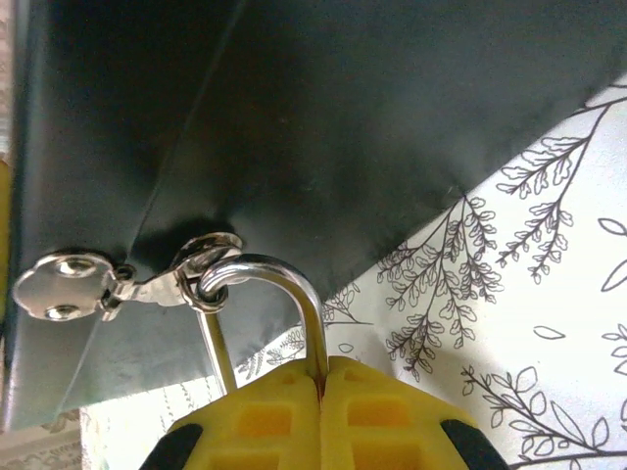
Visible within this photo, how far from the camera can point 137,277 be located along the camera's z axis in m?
0.08

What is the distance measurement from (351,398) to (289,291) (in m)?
0.02

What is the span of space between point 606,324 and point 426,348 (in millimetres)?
41

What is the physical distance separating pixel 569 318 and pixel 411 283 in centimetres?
3.8

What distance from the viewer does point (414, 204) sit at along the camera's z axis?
88 mm

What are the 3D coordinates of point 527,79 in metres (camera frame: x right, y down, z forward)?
(0.034, -0.025, 0.061)

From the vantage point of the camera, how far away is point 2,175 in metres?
0.09

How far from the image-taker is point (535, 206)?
0.259 feet

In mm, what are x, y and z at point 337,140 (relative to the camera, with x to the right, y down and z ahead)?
(3, -15, 62)

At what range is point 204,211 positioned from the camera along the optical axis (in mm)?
67

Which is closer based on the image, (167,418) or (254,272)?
(254,272)

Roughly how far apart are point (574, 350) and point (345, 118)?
0.06 metres

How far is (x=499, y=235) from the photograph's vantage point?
0.09 m

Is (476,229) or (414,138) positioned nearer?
(414,138)

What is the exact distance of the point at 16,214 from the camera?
0.06 meters

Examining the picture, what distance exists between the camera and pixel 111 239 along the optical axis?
63 millimetres

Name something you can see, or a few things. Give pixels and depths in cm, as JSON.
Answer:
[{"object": "silver clasp", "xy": [69, 284], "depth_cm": 6.5}, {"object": "Starry Night box", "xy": [343, 98], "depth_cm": 5.5}]
